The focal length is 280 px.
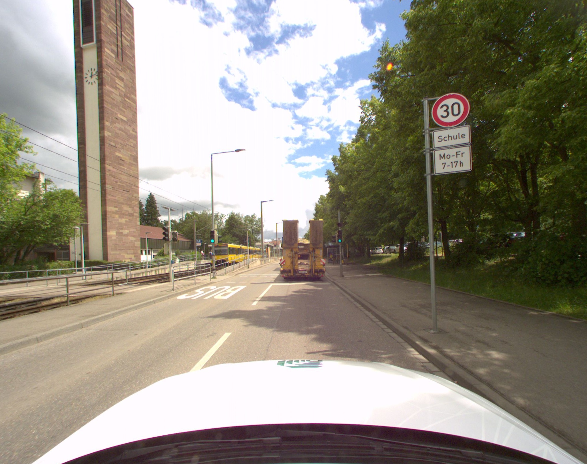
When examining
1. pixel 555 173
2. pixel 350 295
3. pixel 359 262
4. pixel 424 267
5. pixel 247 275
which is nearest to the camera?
pixel 555 173

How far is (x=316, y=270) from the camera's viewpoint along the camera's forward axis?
1536cm

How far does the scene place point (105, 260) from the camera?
32994 mm

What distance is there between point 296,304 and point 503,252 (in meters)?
9.78

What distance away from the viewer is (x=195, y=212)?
68.6 metres

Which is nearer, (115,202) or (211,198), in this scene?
(211,198)

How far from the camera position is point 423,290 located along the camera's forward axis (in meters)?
9.79

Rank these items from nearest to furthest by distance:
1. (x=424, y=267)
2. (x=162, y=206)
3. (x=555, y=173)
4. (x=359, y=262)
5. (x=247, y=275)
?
(x=555, y=173) → (x=162, y=206) → (x=424, y=267) → (x=247, y=275) → (x=359, y=262)

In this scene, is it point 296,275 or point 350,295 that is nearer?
point 350,295

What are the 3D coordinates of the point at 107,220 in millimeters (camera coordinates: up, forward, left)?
(1326, 33732, 22106)

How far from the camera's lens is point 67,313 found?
6.78 m

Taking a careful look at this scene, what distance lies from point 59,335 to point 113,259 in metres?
33.4

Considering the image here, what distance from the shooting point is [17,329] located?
531 cm

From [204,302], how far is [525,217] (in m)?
13.3

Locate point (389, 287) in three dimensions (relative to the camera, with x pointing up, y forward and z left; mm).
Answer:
(-2191, 10943, -3823)

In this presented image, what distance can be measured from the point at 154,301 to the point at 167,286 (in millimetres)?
4108

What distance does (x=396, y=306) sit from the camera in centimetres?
727

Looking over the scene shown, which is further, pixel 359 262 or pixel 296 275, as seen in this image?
pixel 359 262

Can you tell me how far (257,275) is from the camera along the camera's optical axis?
65.8ft

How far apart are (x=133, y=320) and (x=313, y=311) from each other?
4427 mm

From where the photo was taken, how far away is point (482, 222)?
13.0 metres

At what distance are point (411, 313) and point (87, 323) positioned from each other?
24.0 ft

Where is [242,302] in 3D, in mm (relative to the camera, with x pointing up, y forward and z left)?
(-2209, 8659, 1598)
